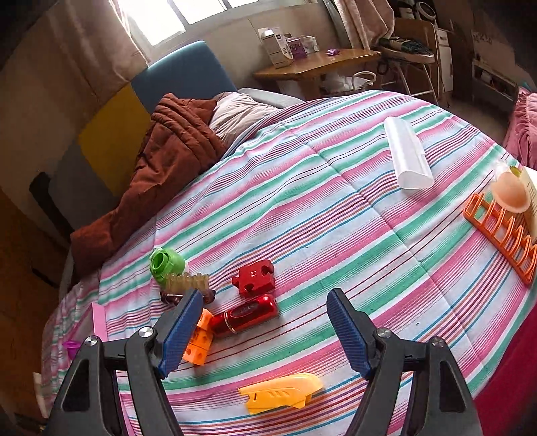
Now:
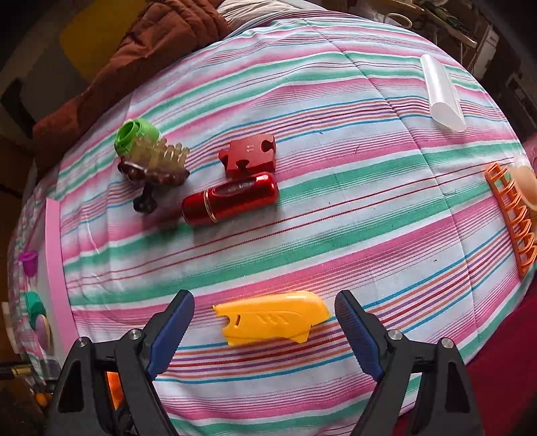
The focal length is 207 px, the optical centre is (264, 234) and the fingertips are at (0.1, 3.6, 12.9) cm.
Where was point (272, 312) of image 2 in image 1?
[278, 389]
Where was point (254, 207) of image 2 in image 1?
[261, 320]
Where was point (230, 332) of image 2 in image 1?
[250, 405]
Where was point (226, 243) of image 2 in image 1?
[245, 346]
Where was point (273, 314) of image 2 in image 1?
[279, 390]
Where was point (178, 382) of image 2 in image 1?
out of view
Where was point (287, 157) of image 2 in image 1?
[282, 275]
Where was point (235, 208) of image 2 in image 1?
[248, 323]
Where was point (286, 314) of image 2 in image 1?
[288, 389]
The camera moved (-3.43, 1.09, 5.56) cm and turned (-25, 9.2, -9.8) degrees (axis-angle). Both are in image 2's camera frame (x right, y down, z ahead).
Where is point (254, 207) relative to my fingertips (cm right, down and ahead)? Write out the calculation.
In image 1: (261, 320)
Lens distortion: small
Without the rotation = (261, 320) rotated by (25, -9.2, 9.8) degrees = (222, 222)
Disparity in x = 222 - 254 = -32 px
Pixels from centre = 222 - 264 = -42 px
Depth = (focal length * move right - pixels from centre * move ahead) / disparity = (207 * (-3.43) - (-42) * 5.56) / (-32) = (-710.01 - (-233.52)) / (-32) = -476.49 / (-32) = 14.9 cm
Right of the camera = (x - centre x) * depth / focal length = (254 - 264) * 14.9 / 207 = -0.7 cm
Down from the camera = (y - centre y) * depth / focal length = (207 - 234) * 14.9 / 207 = -1.9 cm
Offset = (right, down, depth) - fingertips = (-0.7, -1.9, 14.9) - (0.1, 3.6, 12.9) = (-0.8, -5.5, 2.0) cm
Is that point where the fingertips would close? no
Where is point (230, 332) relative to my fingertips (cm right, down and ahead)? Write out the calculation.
In image 1: (250, 405)
Lens distortion: too large to triangulate
Estimated depth: about 11.7 cm
Right of the camera: about -2.1 cm
Down from the camera: about 6.1 cm
Offset = (right, down, depth) - fingertips = (-2.1, 6.1, 11.7) - (0.1, 3.6, 12.9) = (-2.2, 2.5, -1.2) cm
Is that point where the fingertips would close? no
